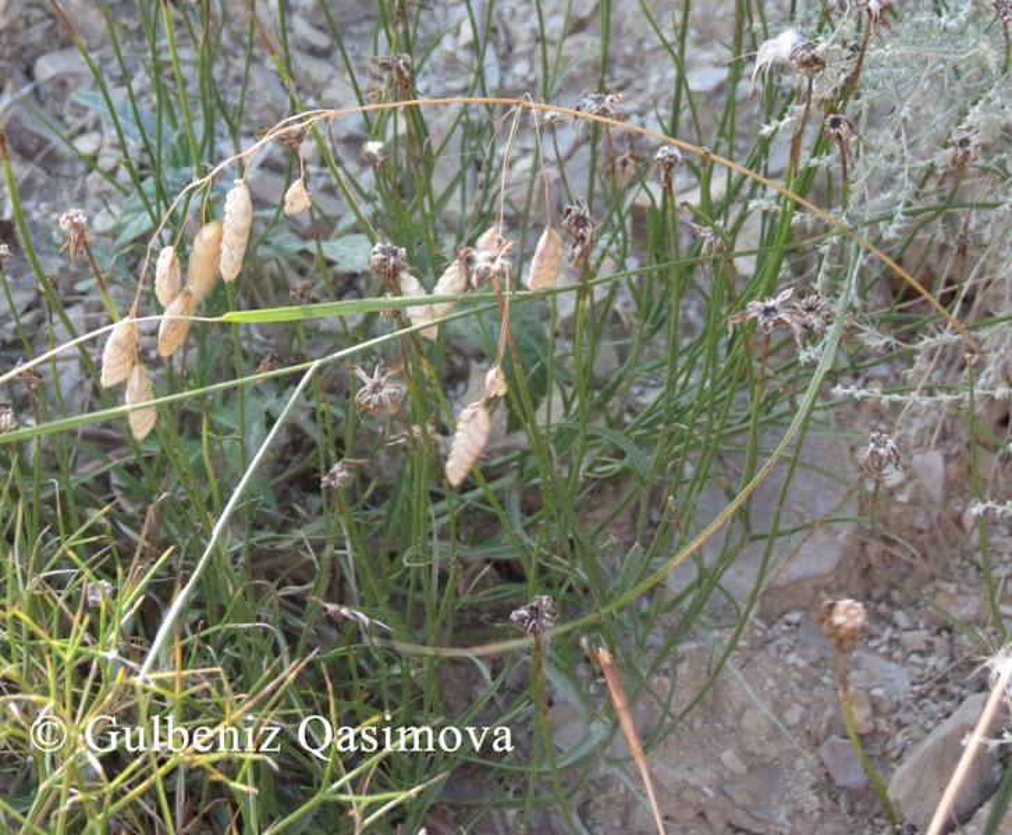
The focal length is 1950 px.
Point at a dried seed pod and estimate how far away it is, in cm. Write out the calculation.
Position in the image: (235, 230)
Edges: (228, 280), (242, 180)
Apparent span = √((242 - 228)² + (280 - 180)²) = 101 px
Real span ≈ 1.8 cm
Depth = focal length × real span / apparent span = 1950 × 1.8 / 101 = 34.8 cm
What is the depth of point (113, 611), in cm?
36.7
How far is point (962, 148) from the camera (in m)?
0.386
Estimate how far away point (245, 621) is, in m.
0.416
